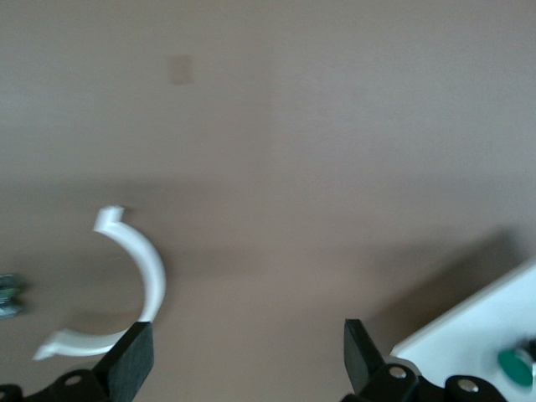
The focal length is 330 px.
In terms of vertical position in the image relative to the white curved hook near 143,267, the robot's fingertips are further down.
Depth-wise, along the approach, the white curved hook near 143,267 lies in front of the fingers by 0.215 meters.
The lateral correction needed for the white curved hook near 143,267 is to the left.
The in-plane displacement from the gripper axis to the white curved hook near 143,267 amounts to 0.140 meters to the left and 0.031 meters down.
